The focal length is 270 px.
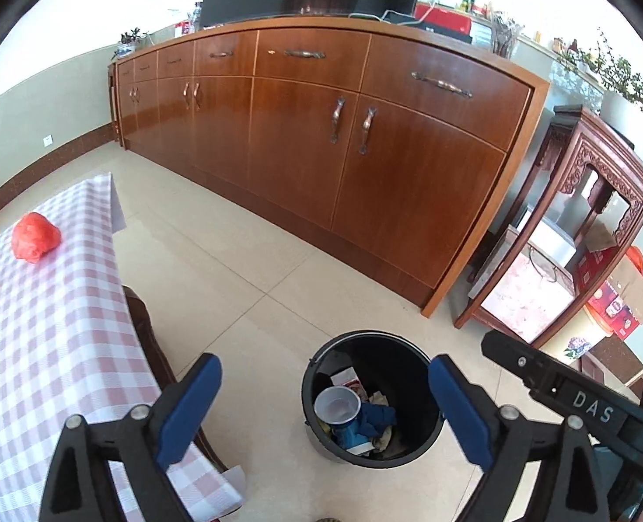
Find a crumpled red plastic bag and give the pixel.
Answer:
[36,237]

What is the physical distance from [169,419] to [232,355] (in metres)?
0.623

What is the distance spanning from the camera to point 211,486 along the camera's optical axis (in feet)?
0.360

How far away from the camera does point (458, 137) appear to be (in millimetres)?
504

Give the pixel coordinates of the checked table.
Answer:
(58, 356)

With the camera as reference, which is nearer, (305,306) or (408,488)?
(408,488)

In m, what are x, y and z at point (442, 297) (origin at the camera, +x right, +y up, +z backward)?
(0.364, -0.104, -0.744)

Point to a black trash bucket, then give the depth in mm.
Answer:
[417, 369], 445 mm

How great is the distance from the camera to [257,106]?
2.511ft

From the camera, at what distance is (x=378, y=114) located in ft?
1.916

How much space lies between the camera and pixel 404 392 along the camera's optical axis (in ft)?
1.600

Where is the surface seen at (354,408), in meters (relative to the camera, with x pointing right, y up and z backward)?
(0.063, -0.272, -0.439)

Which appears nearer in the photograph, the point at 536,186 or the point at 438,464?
the point at 438,464

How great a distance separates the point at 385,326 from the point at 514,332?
1.479 feet

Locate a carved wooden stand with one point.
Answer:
(574, 158)

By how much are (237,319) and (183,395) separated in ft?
2.208

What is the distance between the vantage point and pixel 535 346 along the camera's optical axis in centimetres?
62.9

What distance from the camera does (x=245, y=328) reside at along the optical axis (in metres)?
0.691

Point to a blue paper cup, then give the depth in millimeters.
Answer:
(339, 411), 443 millimeters

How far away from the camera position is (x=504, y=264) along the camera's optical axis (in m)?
0.602

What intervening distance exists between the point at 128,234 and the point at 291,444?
989 mm

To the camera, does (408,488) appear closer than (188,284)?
Yes

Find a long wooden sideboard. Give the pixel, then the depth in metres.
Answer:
(330, 137), 0.695 metres
